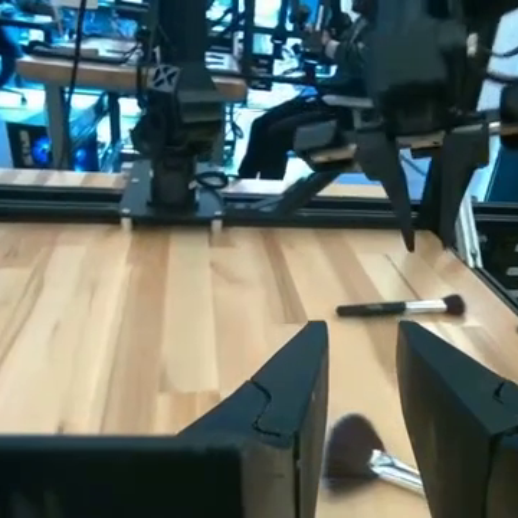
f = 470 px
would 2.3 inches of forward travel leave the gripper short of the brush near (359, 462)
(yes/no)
Yes.
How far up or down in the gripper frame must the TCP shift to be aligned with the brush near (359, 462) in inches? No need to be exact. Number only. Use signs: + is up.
-7
